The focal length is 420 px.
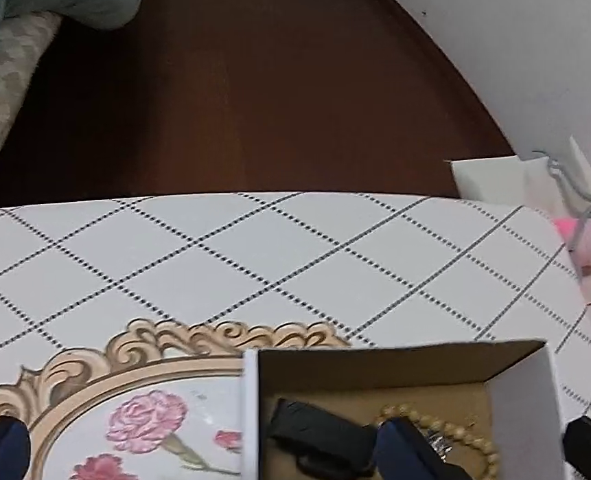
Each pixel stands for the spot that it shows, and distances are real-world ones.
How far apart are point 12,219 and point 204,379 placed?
8.01 inches

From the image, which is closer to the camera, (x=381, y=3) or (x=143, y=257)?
(x=143, y=257)

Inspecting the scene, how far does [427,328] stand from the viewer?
0.28 meters

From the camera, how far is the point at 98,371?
228 millimetres

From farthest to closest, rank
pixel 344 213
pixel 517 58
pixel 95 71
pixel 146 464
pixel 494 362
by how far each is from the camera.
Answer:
pixel 95 71 → pixel 517 58 → pixel 344 213 → pixel 494 362 → pixel 146 464

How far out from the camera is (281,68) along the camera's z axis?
3.995 ft

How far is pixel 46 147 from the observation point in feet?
3.01

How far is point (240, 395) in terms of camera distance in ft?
0.78

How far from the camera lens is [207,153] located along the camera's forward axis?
3.174ft

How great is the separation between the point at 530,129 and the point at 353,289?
0.95m

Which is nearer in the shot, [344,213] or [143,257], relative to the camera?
[143,257]

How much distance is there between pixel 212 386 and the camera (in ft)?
0.78

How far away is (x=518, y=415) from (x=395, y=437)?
179 millimetres

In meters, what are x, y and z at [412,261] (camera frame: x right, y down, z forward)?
(0.090, 0.014, 0.313)

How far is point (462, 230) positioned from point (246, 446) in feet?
0.86

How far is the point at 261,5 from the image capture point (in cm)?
148.7

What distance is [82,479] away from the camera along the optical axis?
7.43 inches

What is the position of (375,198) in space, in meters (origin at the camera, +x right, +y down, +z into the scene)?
(0.066, -0.034, 0.343)

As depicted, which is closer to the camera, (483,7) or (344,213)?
(344,213)

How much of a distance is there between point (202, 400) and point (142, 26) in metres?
1.47

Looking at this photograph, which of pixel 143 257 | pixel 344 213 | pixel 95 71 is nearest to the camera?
pixel 143 257

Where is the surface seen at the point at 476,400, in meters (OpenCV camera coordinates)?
(0.129, 0.102, 0.256)

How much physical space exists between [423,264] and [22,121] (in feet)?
3.69
